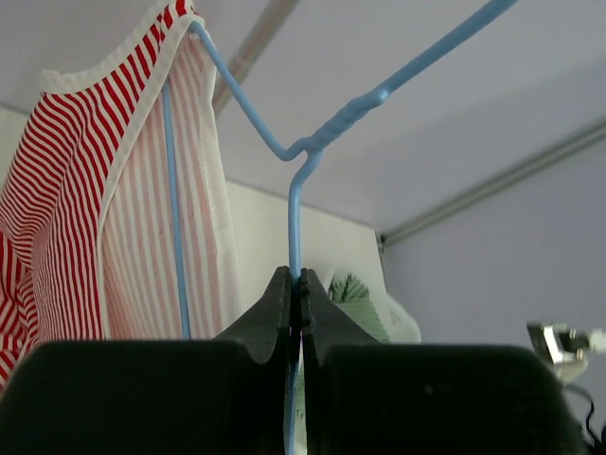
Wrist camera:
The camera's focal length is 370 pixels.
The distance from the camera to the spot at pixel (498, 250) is 819 millimeters.
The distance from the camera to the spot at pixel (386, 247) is 1060 millimeters.
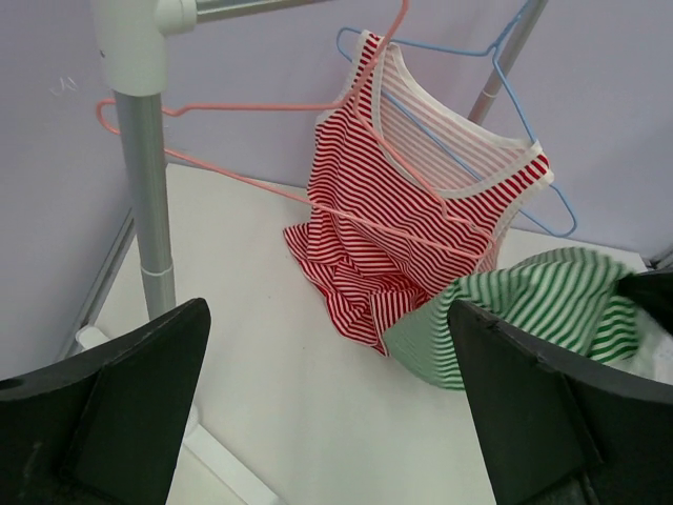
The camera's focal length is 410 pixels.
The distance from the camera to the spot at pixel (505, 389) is 103 millimeters.
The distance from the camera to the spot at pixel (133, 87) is 175 millimeters.
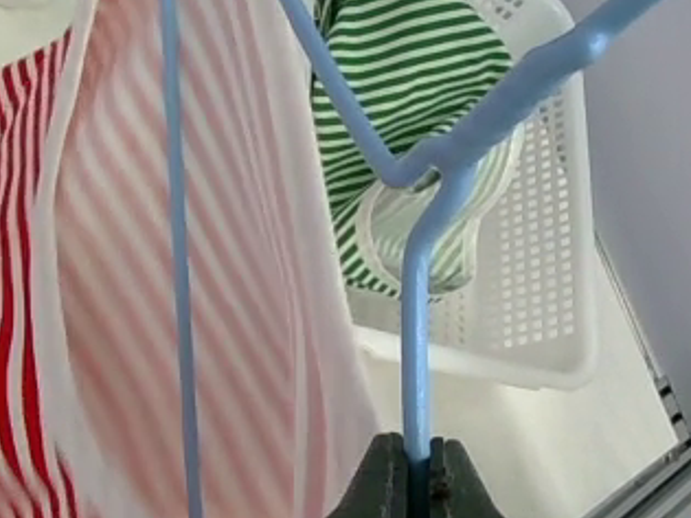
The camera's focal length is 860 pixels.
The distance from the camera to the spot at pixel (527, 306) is 671 millimeters.
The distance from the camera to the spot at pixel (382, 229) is 586 millimeters.
